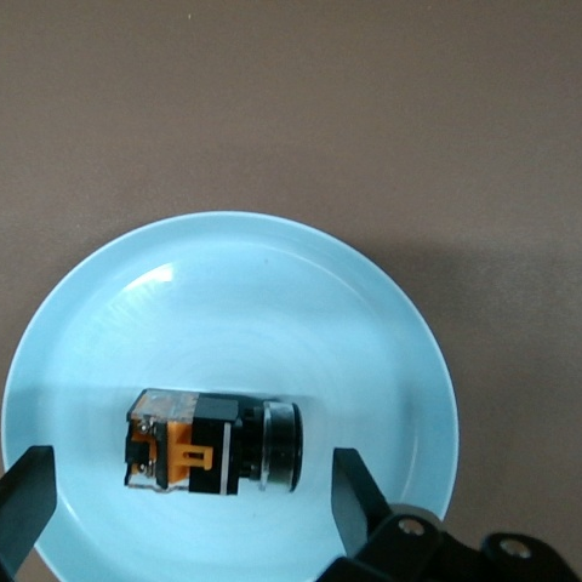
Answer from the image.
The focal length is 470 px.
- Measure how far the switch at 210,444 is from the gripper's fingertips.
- Something like 1.4 cm.
